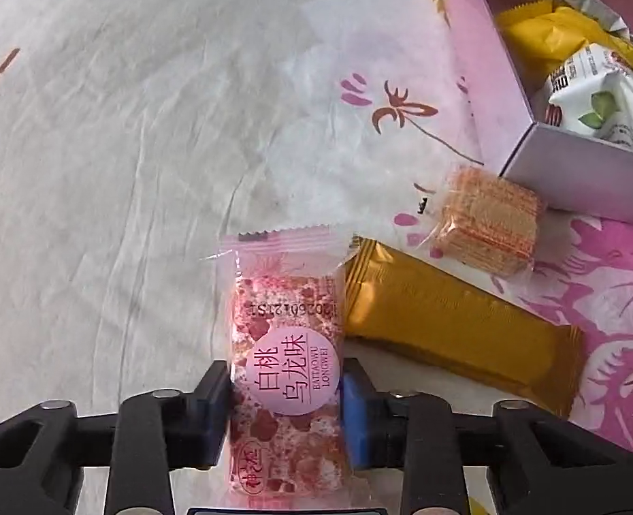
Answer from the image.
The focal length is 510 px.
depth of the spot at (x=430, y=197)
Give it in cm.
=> Around 21.8 cm.
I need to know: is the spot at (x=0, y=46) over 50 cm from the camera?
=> No.
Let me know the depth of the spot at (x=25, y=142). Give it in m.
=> Around 0.207 m.
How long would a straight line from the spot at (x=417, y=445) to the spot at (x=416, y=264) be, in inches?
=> Around 4.4 in.
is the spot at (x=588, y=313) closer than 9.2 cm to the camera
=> No.
